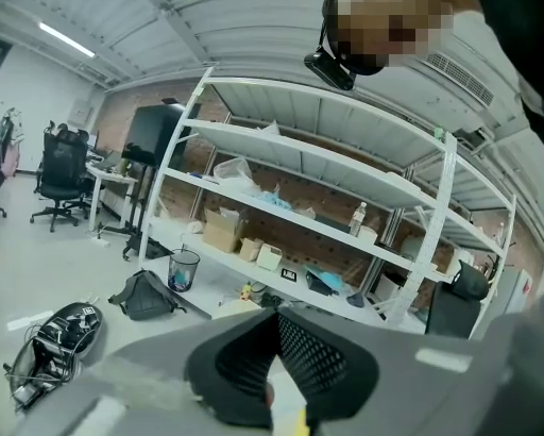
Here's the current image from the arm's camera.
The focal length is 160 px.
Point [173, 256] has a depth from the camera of 101.3 centimeters.
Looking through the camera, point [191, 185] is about 173.3 centimeters away.
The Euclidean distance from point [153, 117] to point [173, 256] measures 155.6 centimeters.
